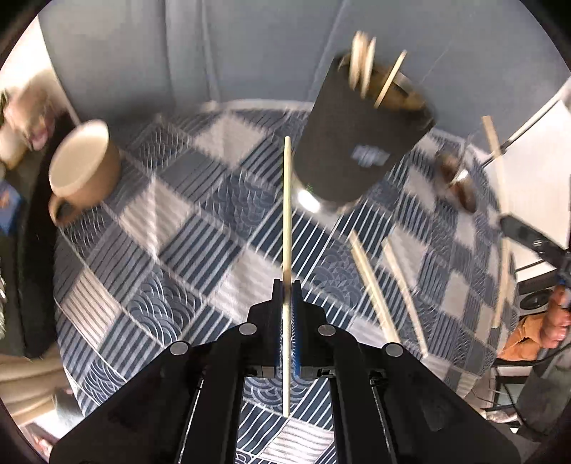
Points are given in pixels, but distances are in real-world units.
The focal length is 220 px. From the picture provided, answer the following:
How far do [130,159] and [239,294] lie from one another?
0.765 ft

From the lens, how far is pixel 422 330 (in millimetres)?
239

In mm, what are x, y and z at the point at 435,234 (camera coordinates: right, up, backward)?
(248, -3, -302)

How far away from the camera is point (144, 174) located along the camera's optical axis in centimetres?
23.2

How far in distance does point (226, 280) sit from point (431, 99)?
48.7 centimetres

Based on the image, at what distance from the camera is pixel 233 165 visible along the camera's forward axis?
0.263 m

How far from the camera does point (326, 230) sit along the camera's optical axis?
0.850ft

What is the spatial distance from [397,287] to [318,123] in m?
0.220

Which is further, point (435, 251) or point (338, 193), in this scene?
point (435, 251)

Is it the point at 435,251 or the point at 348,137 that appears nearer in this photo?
the point at 348,137

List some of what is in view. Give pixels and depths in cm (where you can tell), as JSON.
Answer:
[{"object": "table", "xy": [171, 228], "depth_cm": 21.9}, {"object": "beige mug", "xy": [82, 164]}, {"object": "black cylindrical holder", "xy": [357, 139], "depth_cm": 17.0}]

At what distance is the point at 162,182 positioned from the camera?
0.234 meters

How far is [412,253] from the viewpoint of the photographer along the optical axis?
27.7cm

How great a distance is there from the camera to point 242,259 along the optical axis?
0.740ft

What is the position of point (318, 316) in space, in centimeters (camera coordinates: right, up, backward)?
(1.4, -3.4, -8.4)

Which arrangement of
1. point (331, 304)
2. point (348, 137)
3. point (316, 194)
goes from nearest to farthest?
point (348, 137)
point (331, 304)
point (316, 194)

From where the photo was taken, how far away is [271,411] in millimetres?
172

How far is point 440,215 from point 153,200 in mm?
446
